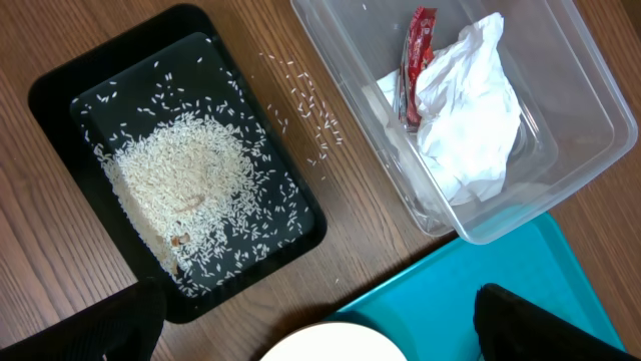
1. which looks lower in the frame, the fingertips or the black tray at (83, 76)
the fingertips
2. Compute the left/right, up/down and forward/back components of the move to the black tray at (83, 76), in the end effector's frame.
left: 236 mm, up: 25 mm, forward: 261 mm
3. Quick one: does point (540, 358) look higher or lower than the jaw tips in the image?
lower
